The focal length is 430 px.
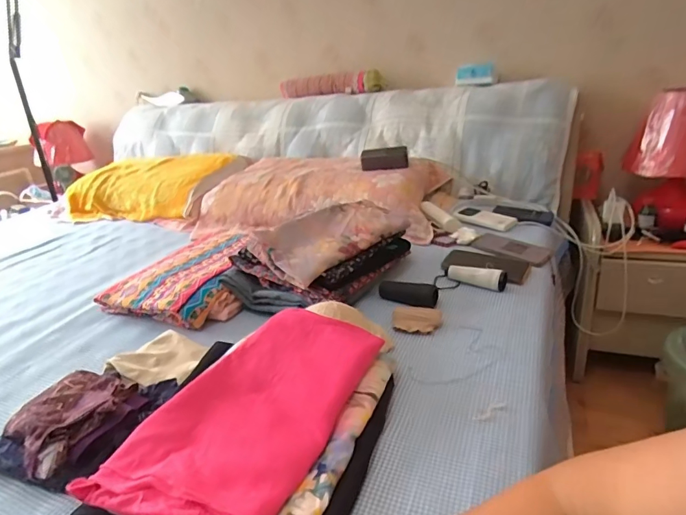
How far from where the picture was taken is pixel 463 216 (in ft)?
3.511

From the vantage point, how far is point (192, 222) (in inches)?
49.13

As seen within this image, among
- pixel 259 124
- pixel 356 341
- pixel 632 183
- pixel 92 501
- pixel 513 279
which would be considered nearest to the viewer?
pixel 92 501

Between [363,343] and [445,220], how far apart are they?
0.554 m

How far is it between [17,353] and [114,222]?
731 millimetres

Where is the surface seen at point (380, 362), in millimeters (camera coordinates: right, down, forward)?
(50, 140, 569)

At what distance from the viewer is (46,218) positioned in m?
1.471

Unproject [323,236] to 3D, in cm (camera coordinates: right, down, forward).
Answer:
(-3.6, -4.0, 80.6)

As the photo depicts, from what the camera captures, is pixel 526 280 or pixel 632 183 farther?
pixel 632 183

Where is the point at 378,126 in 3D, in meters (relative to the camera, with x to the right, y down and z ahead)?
(0.114, -0.423, 1.385)

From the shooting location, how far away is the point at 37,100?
2.324 metres

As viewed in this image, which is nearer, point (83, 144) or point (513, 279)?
point (513, 279)

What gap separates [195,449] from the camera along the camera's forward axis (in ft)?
1.447

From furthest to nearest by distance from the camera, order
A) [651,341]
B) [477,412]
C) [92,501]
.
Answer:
[651,341] > [477,412] > [92,501]

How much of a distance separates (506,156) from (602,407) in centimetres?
75.2

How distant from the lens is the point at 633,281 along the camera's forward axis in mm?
1062

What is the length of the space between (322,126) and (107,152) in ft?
4.392

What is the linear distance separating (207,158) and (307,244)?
789 mm

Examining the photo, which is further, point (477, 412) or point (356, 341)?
point (356, 341)

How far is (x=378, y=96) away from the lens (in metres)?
1.404

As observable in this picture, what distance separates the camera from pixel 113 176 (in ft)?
4.805

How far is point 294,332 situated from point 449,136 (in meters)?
0.916

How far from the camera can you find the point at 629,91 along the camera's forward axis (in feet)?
3.950
